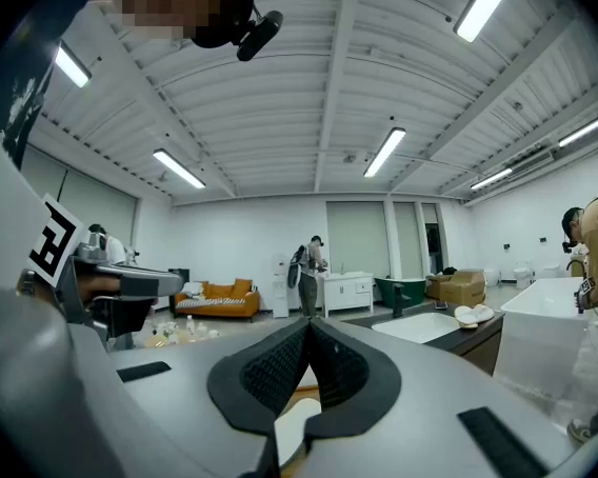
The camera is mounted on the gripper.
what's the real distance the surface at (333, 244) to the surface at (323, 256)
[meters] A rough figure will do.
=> 0.4 metres
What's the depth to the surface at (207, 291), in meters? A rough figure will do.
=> 3.1 metres
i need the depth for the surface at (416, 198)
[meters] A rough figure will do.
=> 3.6 metres
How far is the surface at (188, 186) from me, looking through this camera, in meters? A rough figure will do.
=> 3.2 metres
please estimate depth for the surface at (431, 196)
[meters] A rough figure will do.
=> 3.5 metres
